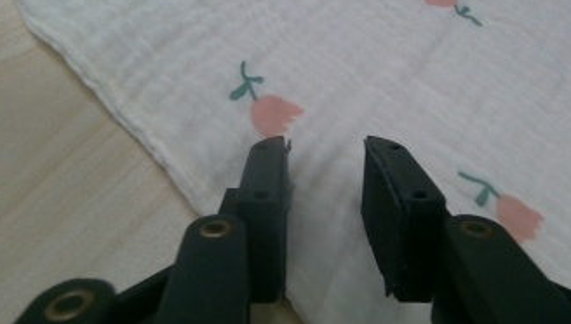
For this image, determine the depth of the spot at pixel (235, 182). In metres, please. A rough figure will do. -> The camera is 0.10m from the spot at pixel (235, 182).
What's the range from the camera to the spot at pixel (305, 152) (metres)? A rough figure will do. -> 0.11m or so.
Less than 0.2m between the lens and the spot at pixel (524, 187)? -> yes
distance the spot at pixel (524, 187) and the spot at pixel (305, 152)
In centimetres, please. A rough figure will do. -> Just about 7cm.
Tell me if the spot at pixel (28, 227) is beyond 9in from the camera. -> no
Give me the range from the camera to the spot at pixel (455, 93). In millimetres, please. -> The depth is 139mm.
